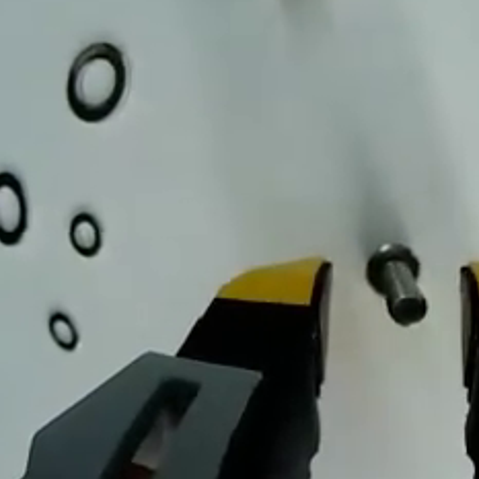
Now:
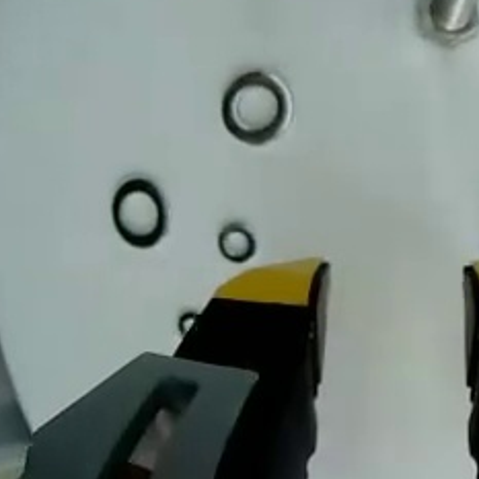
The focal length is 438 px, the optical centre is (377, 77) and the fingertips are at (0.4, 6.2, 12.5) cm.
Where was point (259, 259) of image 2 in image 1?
[108, 252]
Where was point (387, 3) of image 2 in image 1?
out of view
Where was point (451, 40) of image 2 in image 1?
out of view
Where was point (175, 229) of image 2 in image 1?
[34, 221]
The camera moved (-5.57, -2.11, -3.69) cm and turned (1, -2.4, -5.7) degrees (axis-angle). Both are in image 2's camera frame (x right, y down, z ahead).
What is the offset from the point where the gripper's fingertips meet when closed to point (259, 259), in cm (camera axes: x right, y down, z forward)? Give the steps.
Same point in image 1: (108, 252)
Lens distortion: too large to triangulate
Depth: about 18.3 cm
Right of the camera: about -5.4 cm
Down from the camera: about 8.3 cm
Offset = (right, down, depth) - fingertips = (-5.4, 8.3, 18.3) - (0.4, 6.2, 12.5) = (-5.8, 2.1, 5.8) cm
If I closed now, would that point be between the fingertips? no
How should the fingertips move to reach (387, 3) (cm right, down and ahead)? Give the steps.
Same point in image 1: out of view, so can't triangulate
Depth: about 22.1 cm
Right of the camera = (x - centre x) * depth / focal length = (387 - 377) * 22.1 / 438 = 0.5 cm
Down from the camera = (y - centre y) * depth / focal length = (3 - 77) * 22.1 / 438 = -3.7 cm
Offset = (right, down, depth) - fingertips = (0.5, -3.7, 22.1) - (0.4, 6.2, 12.5) = (0.1, -9.9, 9.6) cm
If I closed now, would that point be between the fingertips? no
